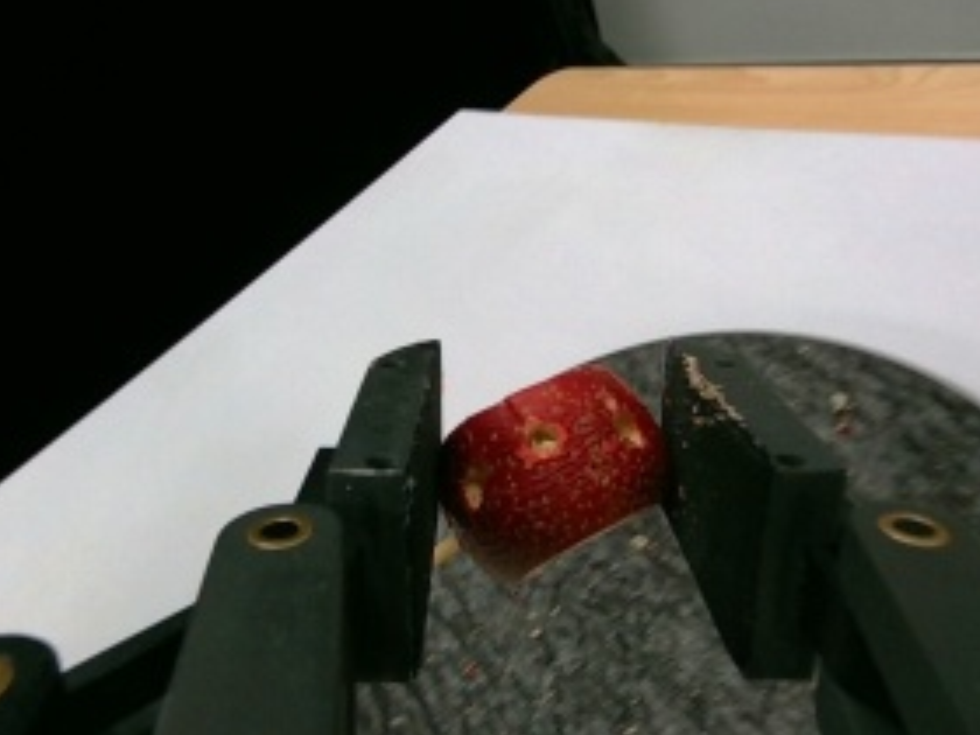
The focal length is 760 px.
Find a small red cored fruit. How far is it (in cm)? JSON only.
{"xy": [554, 456], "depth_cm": 9.2}
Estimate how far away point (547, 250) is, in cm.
40.1
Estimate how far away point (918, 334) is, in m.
0.261
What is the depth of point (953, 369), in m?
0.245
